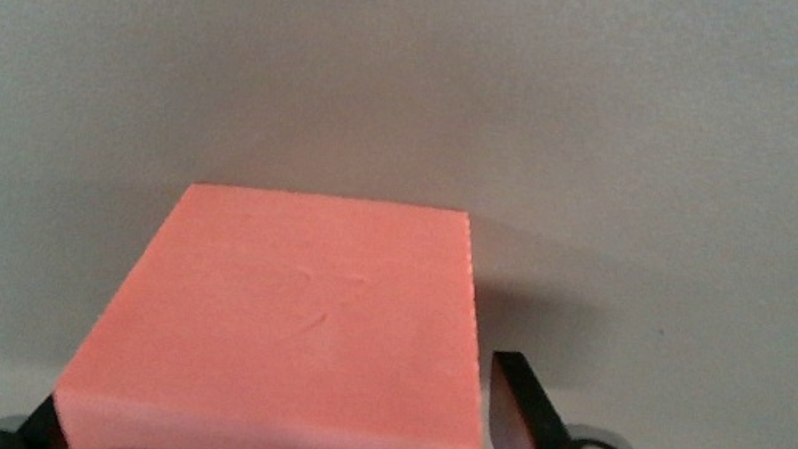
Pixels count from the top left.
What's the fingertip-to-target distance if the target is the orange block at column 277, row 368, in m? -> about 0.076 meters
